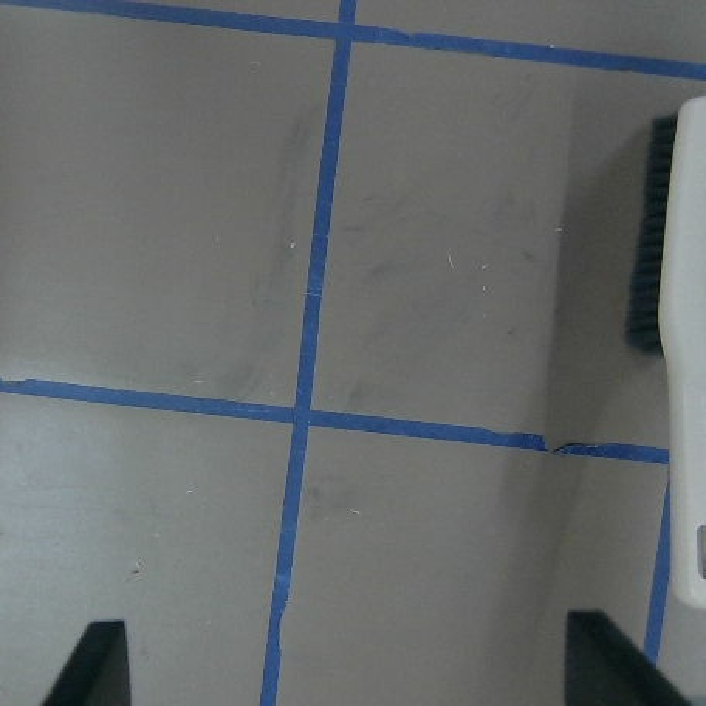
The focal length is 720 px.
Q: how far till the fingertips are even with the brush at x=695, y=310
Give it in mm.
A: 247
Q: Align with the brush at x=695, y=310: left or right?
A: right
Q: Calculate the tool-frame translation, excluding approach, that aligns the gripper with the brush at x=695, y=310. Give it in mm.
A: right by 211; up by 68
